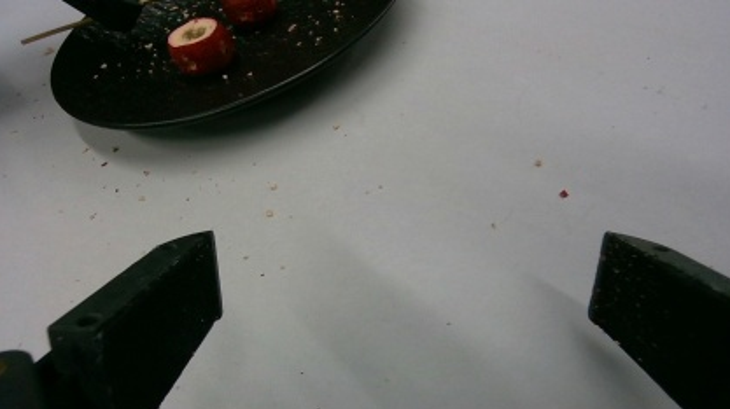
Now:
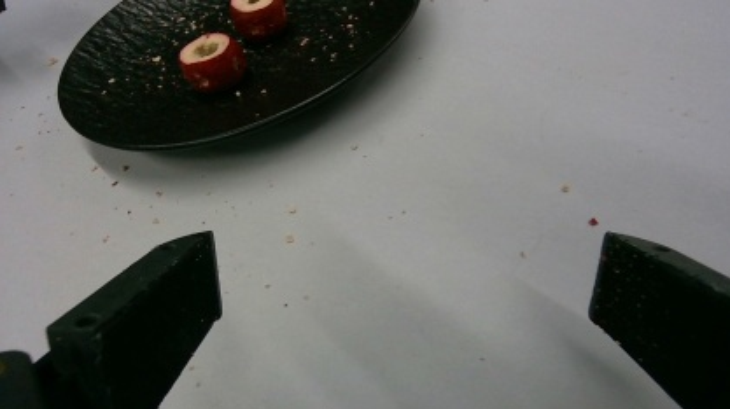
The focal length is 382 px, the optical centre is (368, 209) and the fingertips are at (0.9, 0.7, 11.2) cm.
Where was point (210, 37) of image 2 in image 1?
[198, 22]
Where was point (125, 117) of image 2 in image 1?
[114, 100]
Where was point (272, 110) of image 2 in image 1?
[255, 90]
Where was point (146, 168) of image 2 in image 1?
[134, 149]
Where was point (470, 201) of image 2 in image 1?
[447, 176]
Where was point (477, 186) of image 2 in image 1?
[454, 162]
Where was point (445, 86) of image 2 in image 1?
[427, 68]
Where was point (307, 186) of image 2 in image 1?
[289, 164]
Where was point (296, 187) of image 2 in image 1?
[279, 165]
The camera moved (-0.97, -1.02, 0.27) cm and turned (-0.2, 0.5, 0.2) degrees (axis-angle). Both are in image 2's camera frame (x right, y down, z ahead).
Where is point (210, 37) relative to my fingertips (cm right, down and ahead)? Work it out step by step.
Same point in image 1: (198, 22)
Lens distortion: small
Without the rotation = (198, 22) rotated by (0.2, -0.5, -0.2) degrees = (193, 20)
Parallax in x = 193 − 210 = -17 px
Pixels from centre = 193 − 368 = -175 px
Depth = (focal length × move right − pixels from centre × move ahead) / parallax = (382 × (-0.97) − (-175) × 0.27) / (-17) = (-370.54 − (-47.25)) / (-17) = -323.29 / (-17) = 19.0 cm
Right of the camera = (x − centre x) × depth / focal length = (210 − 368) × 19.0 / 382 = -7.9 cm
Down from the camera = (y − centre y) × depth / focal length = (37 − 209) × 19.0 / 382 = -8.6 cm
Offset = (right, down, depth) − fingertips = (-7.9, -8.6, 19.0) − (0.9, 0.7, 11.2) = (-8.8, -9.3, 7.8) cm
Between the fingers? no
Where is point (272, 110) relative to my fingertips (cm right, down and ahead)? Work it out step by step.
Same point in image 1: (255, 90)
Lens distortion: small
Without the rotation = (255, 90) rotated by (0.2, -0.5, -0.2) degrees = (251, 89)
Parallax in x = 251 − 272 = -21 px
Pixels from centre = 251 − 368 = -117 px
Depth = (focal length × move right − pixels from centre × move ahead) / parallax = (382 × (-0.97) − (-117) × 0.27) / (-21) = (-370.54 − (-31.59)) / (-21) = -338.95 / (-21) = 16.1 cm
Right of the camera = (x − centre x) × depth / focal length = (272 − 368) × 16.1 / 382 = -4.0 cm
Down from the camera = (y − centre y) × depth / focal length = (110 − 209) × 16.1 / 382 = -4.2 cm
Offset = (right, down, depth) − fingertips = (-4.0, -4.2, 16.1) − (0.9, 0.7, 11.2) = (-4.9, -4.9, 4.9) cm
Between the fingers? no
